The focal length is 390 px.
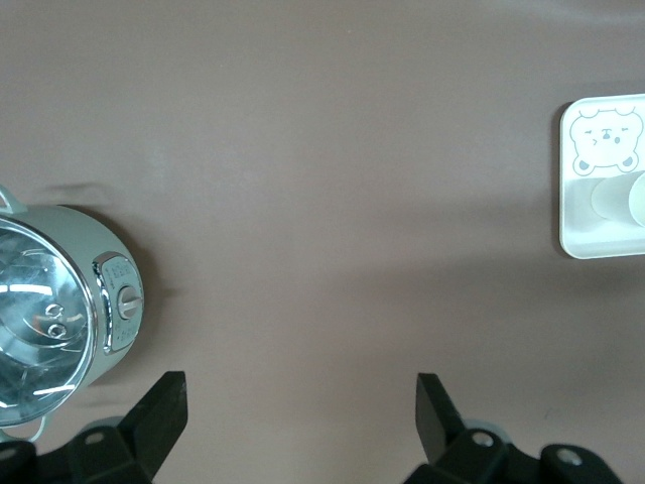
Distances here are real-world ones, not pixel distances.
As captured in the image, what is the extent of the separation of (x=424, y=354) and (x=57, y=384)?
1.566 ft

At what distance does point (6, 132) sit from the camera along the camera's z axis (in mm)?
526

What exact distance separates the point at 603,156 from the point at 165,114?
0.611 metres

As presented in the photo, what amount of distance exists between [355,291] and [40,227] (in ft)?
1.286

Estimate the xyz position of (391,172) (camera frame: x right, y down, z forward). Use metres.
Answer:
(0.092, -0.102, 0.545)

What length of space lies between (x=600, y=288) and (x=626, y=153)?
19.6 cm

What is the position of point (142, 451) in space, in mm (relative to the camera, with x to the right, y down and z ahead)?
(-56, 62, 118)

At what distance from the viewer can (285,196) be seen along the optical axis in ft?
1.790

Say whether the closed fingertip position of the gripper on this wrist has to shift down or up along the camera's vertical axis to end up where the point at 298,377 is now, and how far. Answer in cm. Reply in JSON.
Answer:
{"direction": "down", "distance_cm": 13.3}

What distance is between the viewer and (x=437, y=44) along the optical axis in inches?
20.65

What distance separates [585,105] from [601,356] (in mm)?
370

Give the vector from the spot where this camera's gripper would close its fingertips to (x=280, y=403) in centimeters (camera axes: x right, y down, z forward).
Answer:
(-5.7, 17.4, 42.0)

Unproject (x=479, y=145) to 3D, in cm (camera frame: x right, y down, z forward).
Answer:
(21.4, -14.0, 54.3)

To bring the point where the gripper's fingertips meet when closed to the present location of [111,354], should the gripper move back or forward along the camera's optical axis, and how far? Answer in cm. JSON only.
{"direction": "forward", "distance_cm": 30.2}

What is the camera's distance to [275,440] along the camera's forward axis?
59.2 cm

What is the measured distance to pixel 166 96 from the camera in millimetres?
525

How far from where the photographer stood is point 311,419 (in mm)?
589

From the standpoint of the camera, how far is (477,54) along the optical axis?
527 millimetres

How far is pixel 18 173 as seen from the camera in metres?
0.534

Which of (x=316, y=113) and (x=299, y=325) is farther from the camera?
(x=299, y=325)

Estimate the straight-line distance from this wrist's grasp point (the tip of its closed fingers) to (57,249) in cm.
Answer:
37.8

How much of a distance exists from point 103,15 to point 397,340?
0.600m

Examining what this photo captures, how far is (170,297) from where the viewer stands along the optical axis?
561mm
